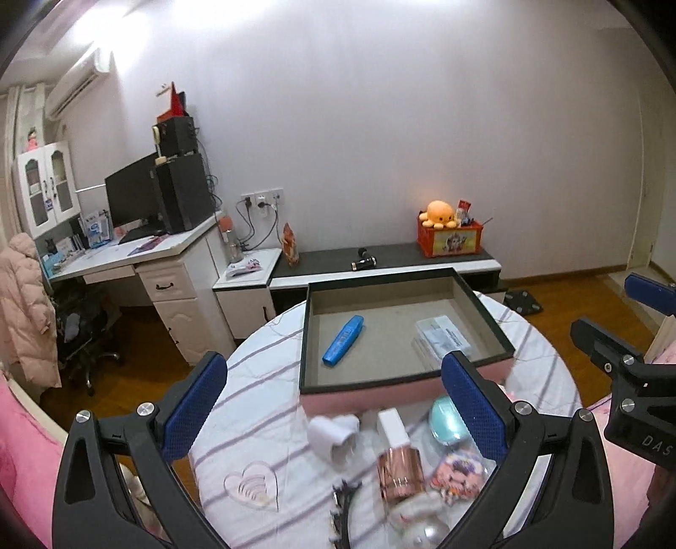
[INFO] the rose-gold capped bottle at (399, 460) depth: 20.6 centimeters
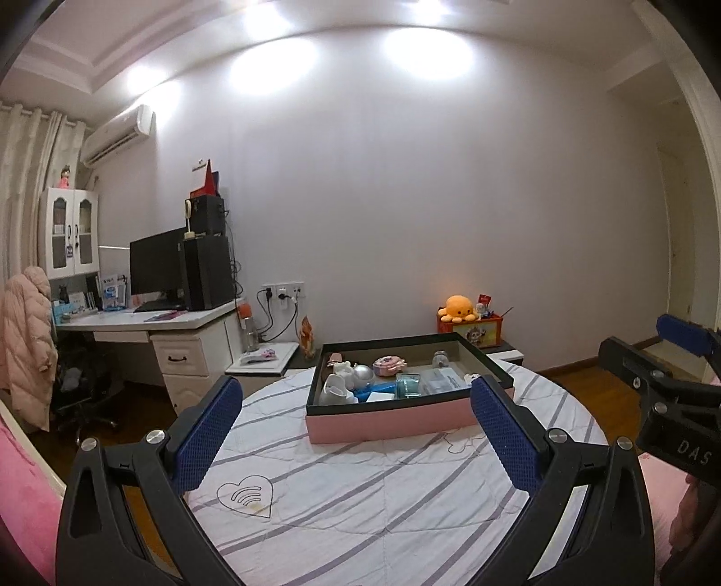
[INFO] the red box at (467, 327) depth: 132.7 centimeters
